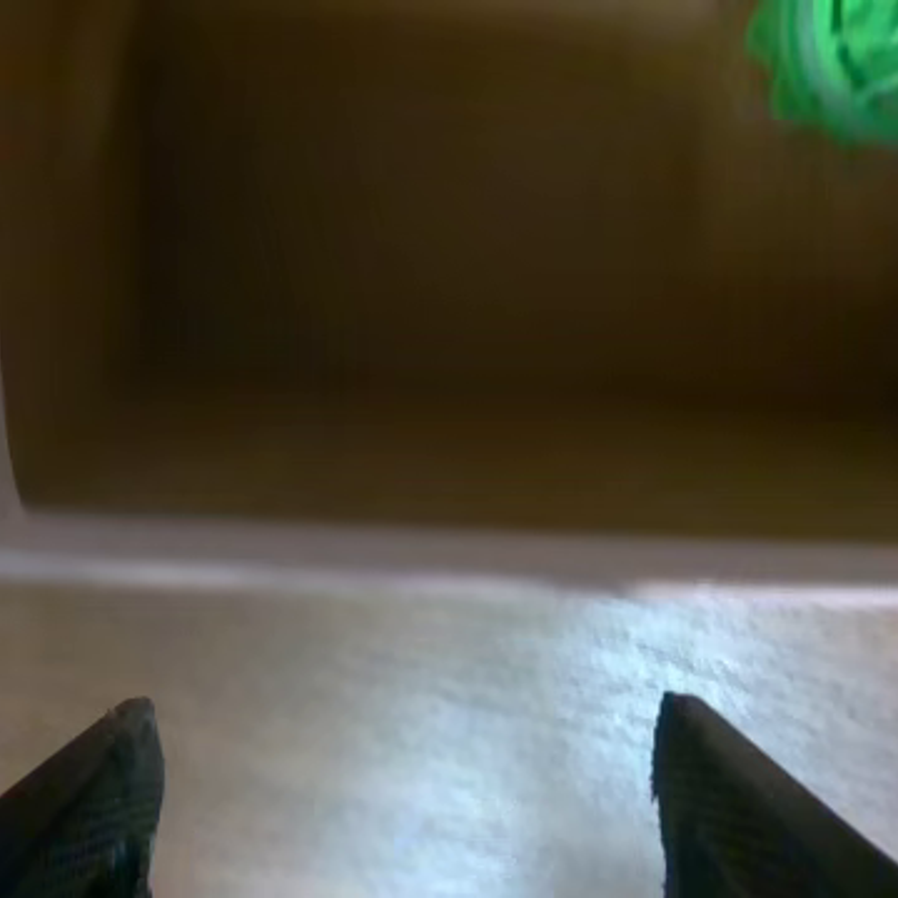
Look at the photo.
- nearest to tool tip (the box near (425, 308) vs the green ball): box
